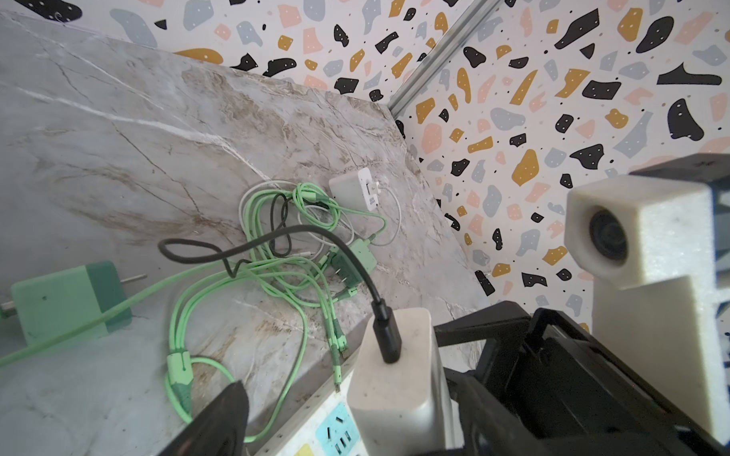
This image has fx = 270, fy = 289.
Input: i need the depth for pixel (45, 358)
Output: Approx. 15.1 centimeters.
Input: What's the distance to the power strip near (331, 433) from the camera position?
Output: Approx. 21.1 centimeters.
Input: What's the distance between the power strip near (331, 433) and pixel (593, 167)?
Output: Approx. 56.5 centimeters.
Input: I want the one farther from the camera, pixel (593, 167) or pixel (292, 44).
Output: Pixel (593, 167).
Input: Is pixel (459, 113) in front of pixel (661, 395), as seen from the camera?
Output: Nope.
